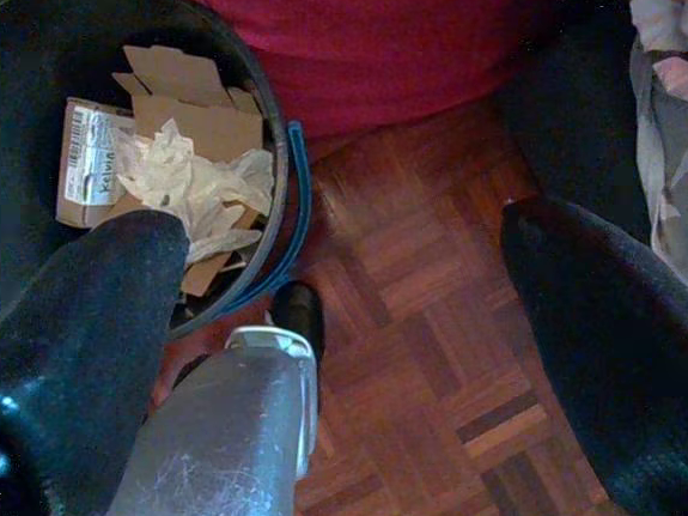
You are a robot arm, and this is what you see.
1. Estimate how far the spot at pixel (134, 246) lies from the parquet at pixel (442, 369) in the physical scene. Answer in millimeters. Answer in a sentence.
Between the parquet at pixel (442, 369) and the spot at pixel (134, 246), the distance is 605 mm.
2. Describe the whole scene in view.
The camera looks down past two dark gripper fingers at a reddish-brown wooden floor. On the left is a dark round bin holding cardboard packaging and crumpled pale paper, with a silvery-grey object below it. Red fabric runs across the top, and pale crumpled material is visible at the right edge.
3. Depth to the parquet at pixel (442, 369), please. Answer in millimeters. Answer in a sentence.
From where the picture was taken, the parquet at pixel (442, 369) is about 644 mm away.
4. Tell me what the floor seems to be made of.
Wood
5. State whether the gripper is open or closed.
The gripper is open.
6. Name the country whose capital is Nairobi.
Kenya
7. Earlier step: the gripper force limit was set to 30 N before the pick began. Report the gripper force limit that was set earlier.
The gripper force limit was set to 30 N.
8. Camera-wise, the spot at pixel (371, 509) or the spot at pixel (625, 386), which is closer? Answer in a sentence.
Of the spot at pixel (625, 386) and the spot at pixel (371, 509), the one nearer the lens is the spot at pixel (625, 386).
